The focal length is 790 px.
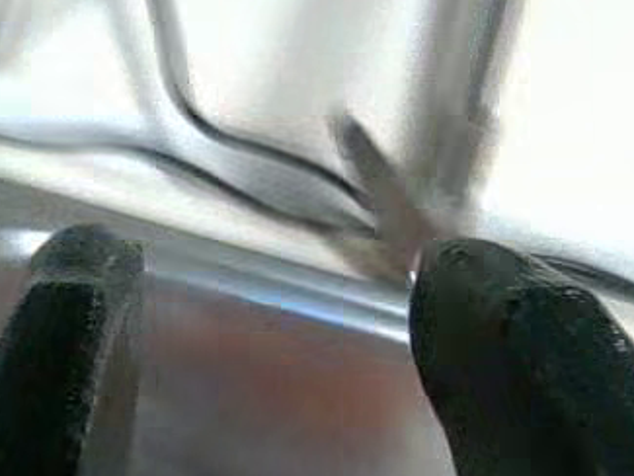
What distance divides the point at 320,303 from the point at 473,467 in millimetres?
272

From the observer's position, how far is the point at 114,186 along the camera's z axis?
0.382 m

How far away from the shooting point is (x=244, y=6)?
0.419 meters

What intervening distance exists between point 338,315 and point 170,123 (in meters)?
0.169

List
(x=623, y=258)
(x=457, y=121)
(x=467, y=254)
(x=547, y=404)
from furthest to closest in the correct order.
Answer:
(x=623, y=258) → (x=457, y=121) → (x=467, y=254) → (x=547, y=404)

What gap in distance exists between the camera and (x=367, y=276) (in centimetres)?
36.0

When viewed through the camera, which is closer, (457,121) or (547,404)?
(547,404)

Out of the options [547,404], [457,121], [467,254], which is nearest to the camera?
[547,404]

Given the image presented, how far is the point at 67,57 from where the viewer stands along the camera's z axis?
449 mm

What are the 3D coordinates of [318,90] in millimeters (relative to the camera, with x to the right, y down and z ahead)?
(1, -83, 430)

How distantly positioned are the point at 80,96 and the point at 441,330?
0.407m

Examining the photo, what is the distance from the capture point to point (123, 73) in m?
0.446

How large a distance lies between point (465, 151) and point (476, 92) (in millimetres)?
29

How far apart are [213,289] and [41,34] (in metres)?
0.206

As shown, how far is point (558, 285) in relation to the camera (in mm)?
80

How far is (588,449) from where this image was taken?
0.065m

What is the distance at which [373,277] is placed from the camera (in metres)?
0.359

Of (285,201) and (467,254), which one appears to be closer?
(467,254)

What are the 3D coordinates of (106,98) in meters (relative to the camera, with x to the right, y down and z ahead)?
(-0.128, -0.085, 0.453)

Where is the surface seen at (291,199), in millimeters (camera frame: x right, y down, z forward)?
(-14, -21, 418)

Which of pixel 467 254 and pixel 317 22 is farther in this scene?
pixel 317 22

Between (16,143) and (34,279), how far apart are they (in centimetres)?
36.3

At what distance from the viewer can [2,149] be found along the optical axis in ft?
1.296
